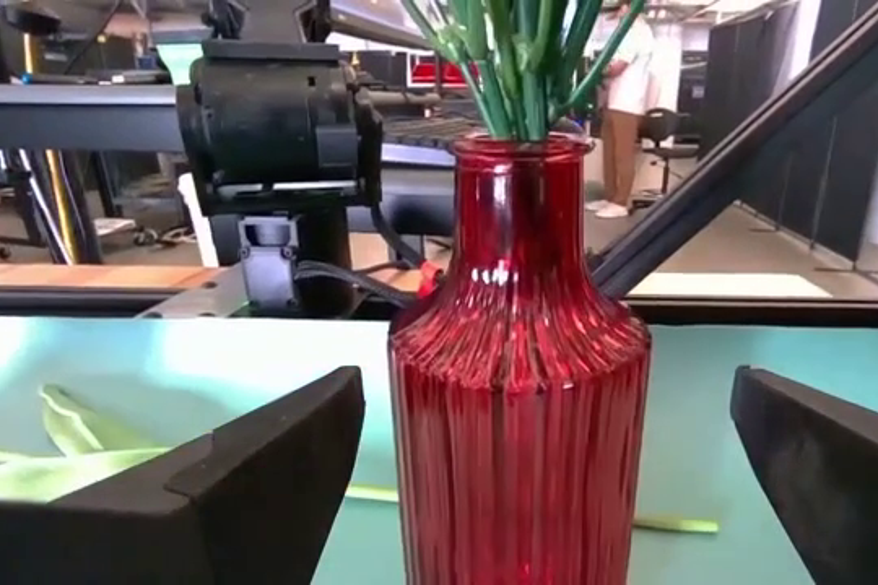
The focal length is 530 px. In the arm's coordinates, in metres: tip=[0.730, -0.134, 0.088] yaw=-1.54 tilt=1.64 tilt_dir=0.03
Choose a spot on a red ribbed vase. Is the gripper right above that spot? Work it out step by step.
Red ribbed vase: at (517, 424)
Going straight down, the gripper lands at: (554, 389)
Offset right in the image ≈ -0.008 m
Offset up in the image ≈ -0.013 m
Image right, in the arm's axes = (cos(yaw), sin(yaw)) = (cos(-1.54), sin(-1.54)) = (0.031, -1.000)
Image up, in the arm's axes = (-sin(yaw), cos(yaw)) = (1.000, 0.031)
Move = offset right · image right + offset up · image up = -0.008 · (0.031, -1.000) + (-0.013) · (1.000, 0.031) = (-0.013, 0.008) m
New position = tip + move = (0.730, -0.134) + (-0.013, 0.008) = (0.717, -0.126) m
Distance to move = √((-0.013)² + 0.008²) = 0.015 m
Lined up (within 0.02 m)? 0.015 < 0.02, so yes
